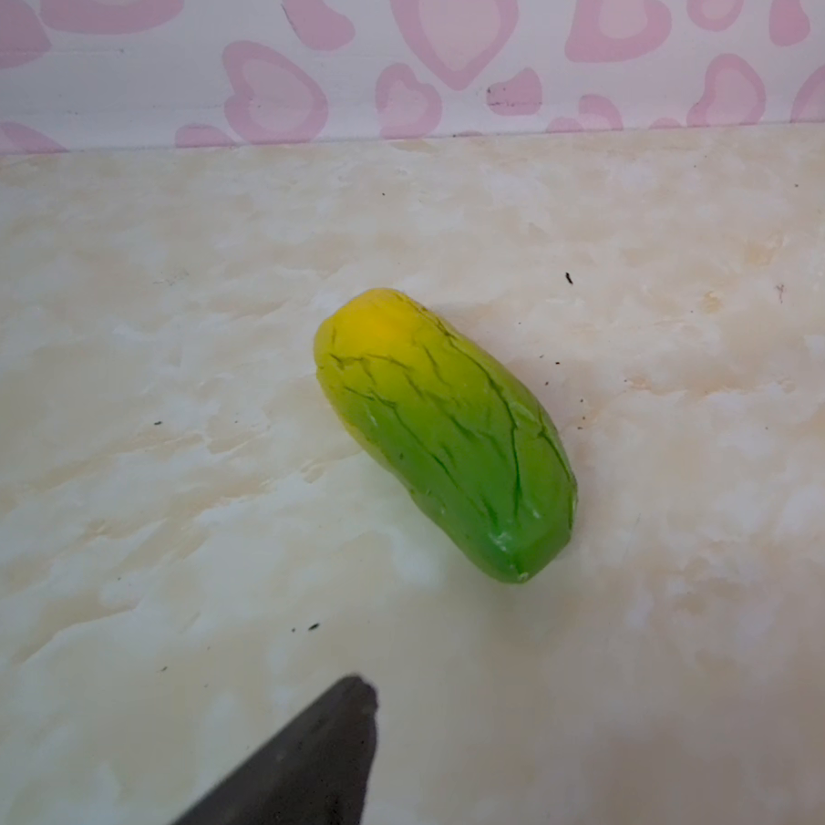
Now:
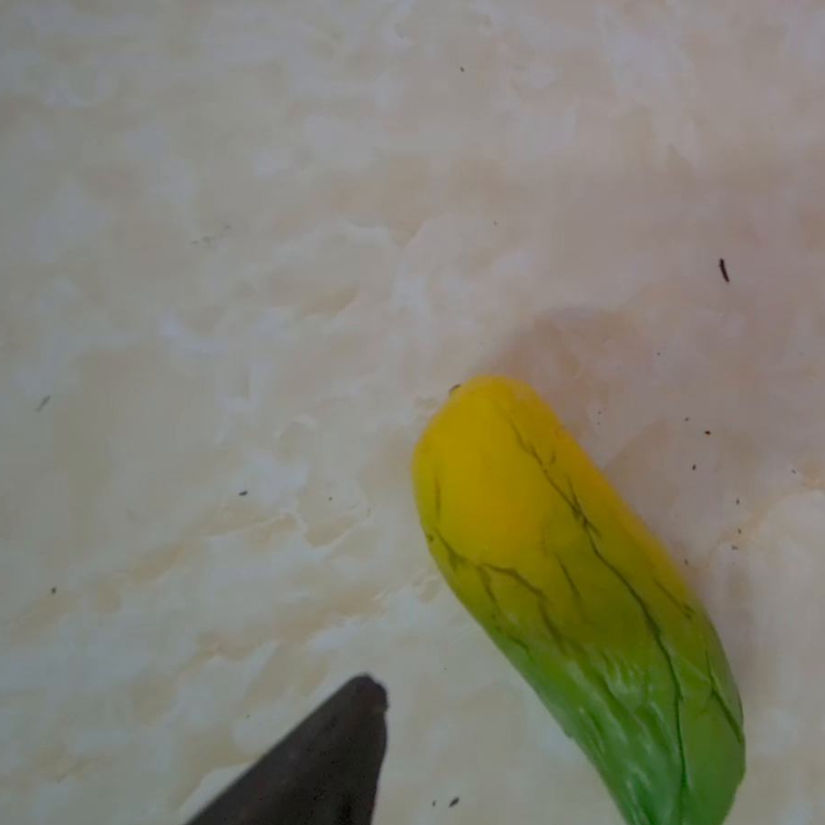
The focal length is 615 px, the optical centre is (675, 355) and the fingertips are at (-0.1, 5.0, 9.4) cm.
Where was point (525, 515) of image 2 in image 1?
[400, 326]
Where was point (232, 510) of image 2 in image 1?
[144, 435]
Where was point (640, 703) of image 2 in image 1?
[483, 429]
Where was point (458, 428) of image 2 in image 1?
[356, 302]
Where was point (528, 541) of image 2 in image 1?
[401, 339]
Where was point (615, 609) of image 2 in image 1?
[464, 373]
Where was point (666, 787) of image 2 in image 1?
[504, 483]
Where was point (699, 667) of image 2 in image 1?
[532, 412]
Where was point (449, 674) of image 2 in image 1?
[323, 530]
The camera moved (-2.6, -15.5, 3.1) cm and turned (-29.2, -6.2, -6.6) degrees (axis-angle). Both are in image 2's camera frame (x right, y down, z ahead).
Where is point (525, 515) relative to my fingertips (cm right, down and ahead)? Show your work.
In image 1: (400, 326)
Lens distortion: small
Without the rotation = (400, 326) rotated by (29.2, 6.2, 6.6) degrees = (461, -53)
Disparity in y = -53 - 515 = -568 px
Pixels from centre = -53 - 355 = -408 px
Depth = (focal length * move down - pixels from centre * move ahead) / disparity = (615 * (-15.5) - (-408) * 3.1) / (-568) = (-9532.5 - (-1264.8)) / (-568) = -8267.7 / (-568) = 14.6 cm
Right of the camera ≈ -3.6 cm
Down from the camera ≈ 3.6 cm
From the fingertips = (right, down, depth) - fingertips = (-3.6, 3.6, 14.6) - (-0.1, 5.0, 9.4) = (-3.5, -1.4, 5.2) cm
Would closing now pinch that exact spot? no
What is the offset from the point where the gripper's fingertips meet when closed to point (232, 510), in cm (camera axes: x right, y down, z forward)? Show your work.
In image 1: (144, 435)
Lens distortion: small
Without the rotation = (144, 435) rotated by (29.2, 6.2, 6.6) degrees = (223, 55)
Disparity in y = 55 - 510 = -455 px
Pixels from centre = 55 - 355 = -300 px
Depth = (focal length * move down - pixels from centre * move ahead) / disparity = (615 * (-15.5) - (-300) * 3.1) / (-455) = (-9532.5 - (-930)) / (-455) = -8602.5 / (-455) = 18.9 cm
Right of the camera ≈ -13.7 cm
Down from the camera ≈ 4.5 cm
From the fingertips = (right, down, depth) - fingertips = (-13.7, 4.5, 18.9) - (-0.1, 5.0, 9.4) = (-13.6, -0.5, 9.5) cm
Would closing now pinch that exact spot? no
